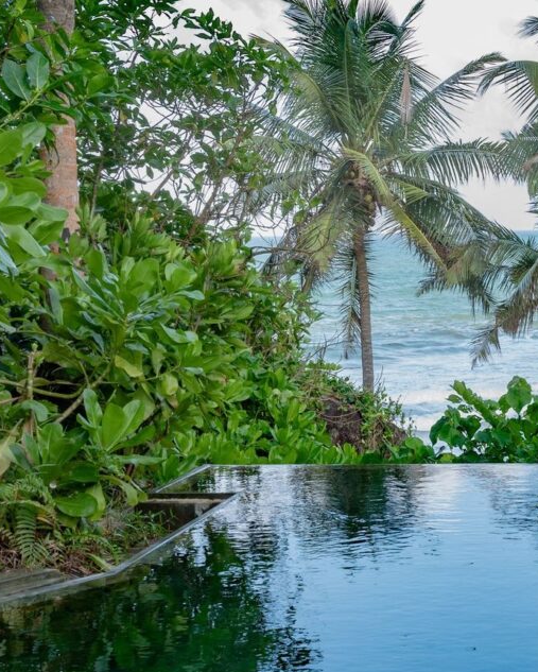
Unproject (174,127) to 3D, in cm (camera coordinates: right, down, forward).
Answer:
(-66, -146, 797)

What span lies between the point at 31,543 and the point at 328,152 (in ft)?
61.0

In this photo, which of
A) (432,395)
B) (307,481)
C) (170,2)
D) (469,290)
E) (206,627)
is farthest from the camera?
(432,395)

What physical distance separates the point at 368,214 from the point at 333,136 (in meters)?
1.72

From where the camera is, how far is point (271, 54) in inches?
327

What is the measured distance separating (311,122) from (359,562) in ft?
61.8

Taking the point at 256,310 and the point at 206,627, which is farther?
the point at 256,310

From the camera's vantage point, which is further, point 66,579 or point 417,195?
point 417,195

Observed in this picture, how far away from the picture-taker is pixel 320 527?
14.6 feet

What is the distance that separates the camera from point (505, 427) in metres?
7.22

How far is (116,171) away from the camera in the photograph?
796cm

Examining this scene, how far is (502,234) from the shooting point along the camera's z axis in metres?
23.6

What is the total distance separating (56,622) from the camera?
3.33 m

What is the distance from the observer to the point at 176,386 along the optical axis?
4367 mm

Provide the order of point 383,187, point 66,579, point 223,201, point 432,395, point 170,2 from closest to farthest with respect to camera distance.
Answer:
1. point 66,579
2. point 170,2
3. point 223,201
4. point 383,187
5. point 432,395

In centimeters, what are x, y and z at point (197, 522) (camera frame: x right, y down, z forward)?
(-29, 77, 464)

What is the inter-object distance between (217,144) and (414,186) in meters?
13.9

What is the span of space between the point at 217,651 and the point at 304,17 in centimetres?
2008

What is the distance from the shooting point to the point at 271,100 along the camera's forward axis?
8418 millimetres

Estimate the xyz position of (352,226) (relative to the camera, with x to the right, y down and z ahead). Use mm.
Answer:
(1595, -2077, 21396)

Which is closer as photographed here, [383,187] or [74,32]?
[74,32]

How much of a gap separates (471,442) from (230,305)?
2.06m

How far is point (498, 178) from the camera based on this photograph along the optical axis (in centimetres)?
2263
